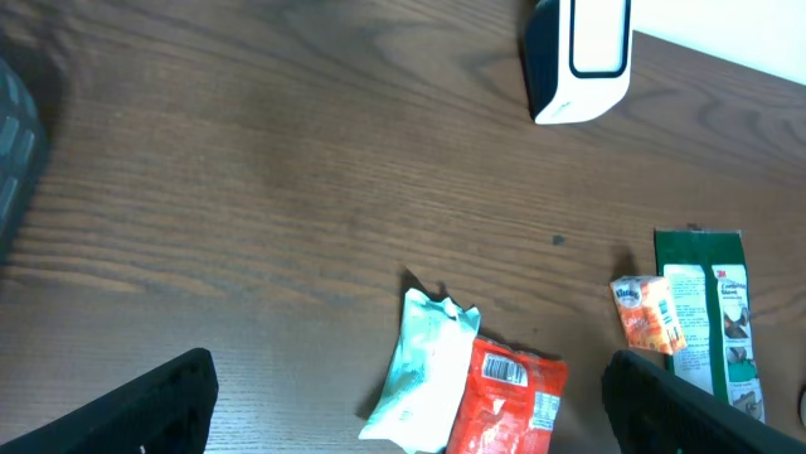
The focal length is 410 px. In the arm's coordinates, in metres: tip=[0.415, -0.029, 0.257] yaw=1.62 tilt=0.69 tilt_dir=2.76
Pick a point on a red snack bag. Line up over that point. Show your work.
Red snack bag: at (516, 380)
Spot straight below the gripper: (300, 314)
Gap right in the picture ≈ 0.188 m
Gap up in the picture ≈ -0.056 m
Picture right, in the arm's axes = (cos(yaw), sin(yaw)) = (cos(1.62), sin(1.62)) = (-0.049, 0.999)
Picture up, in the arm's axes = (-sin(yaw), cos(yaw)) = (-0.999, -0.049)
Move = gap right × picture right + gap up × picture up = 0.188 × (-0.049, 0.999) + (-0.056) × (-0.999, -0.049) = (0.047, 0.191) m
Target = tip + move = (0.415, -0.029) + (0.047, 0.191) = (0.462, 0.162) m
Length of the move = √(0.047² + 0.191²) = 0.197 m
Lined up to begin with (within 0.02 m)? 0.197 ≥ 0.02, so no
